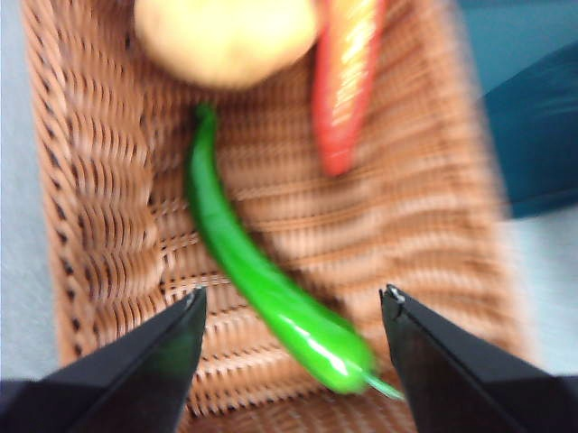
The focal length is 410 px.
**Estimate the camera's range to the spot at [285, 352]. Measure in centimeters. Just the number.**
22

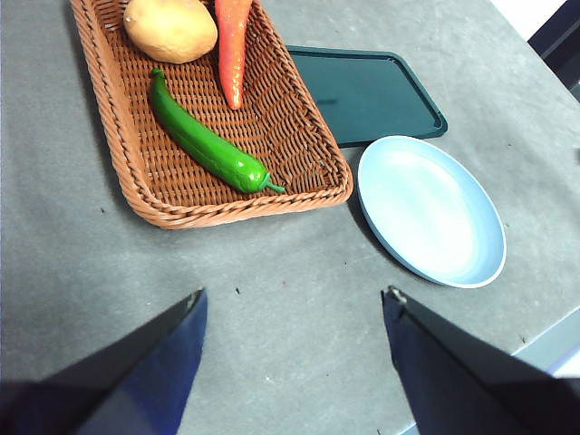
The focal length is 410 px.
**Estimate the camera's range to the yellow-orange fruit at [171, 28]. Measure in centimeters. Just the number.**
38

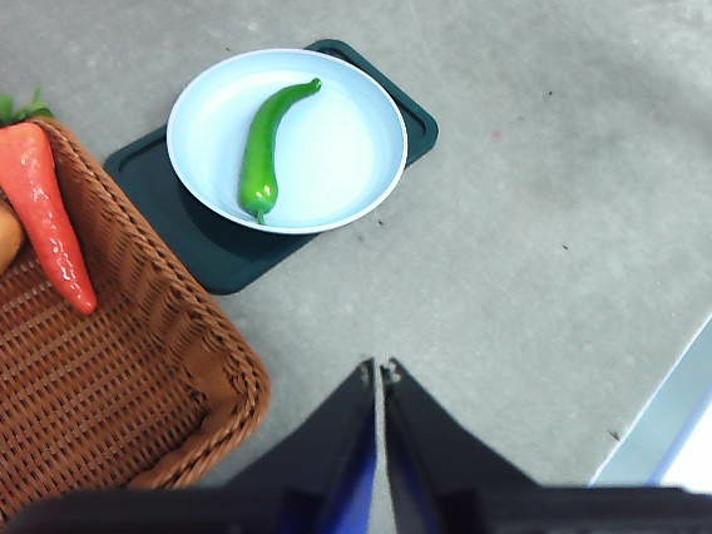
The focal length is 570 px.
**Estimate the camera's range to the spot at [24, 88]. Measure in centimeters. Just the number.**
52

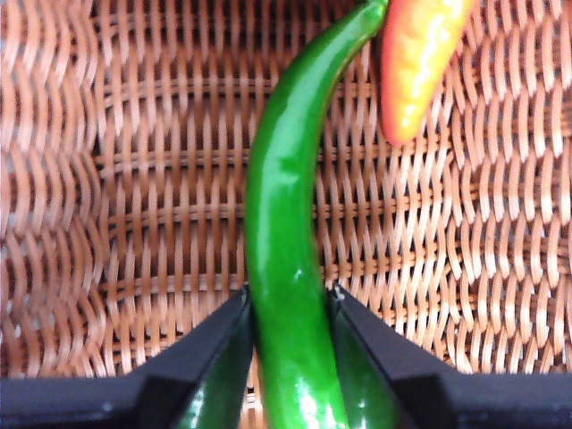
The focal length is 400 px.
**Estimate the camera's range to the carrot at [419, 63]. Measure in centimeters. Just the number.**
14

